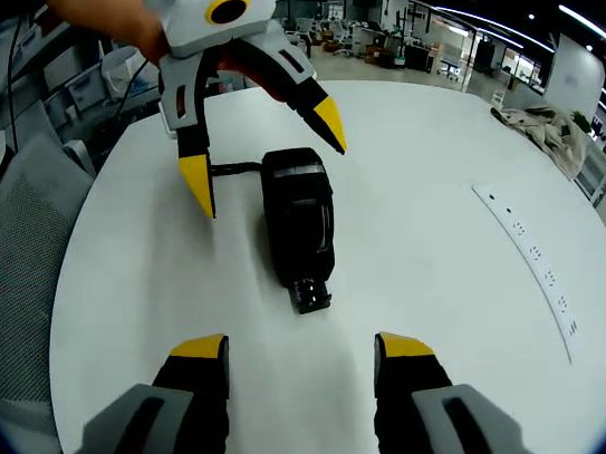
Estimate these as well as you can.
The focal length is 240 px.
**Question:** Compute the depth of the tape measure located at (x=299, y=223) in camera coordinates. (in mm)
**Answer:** Roughly 144 mm.

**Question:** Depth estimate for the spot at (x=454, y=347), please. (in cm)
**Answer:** Roughly 15 cm.

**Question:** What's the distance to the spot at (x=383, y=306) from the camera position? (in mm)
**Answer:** Roughly 174 mm.

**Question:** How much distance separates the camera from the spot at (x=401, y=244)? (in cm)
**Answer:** Roughly 21 cm.

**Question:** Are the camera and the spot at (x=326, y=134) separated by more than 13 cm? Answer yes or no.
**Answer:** Yes.

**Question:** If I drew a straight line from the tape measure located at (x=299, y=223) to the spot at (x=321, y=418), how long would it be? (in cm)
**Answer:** Roughly 13 cm.

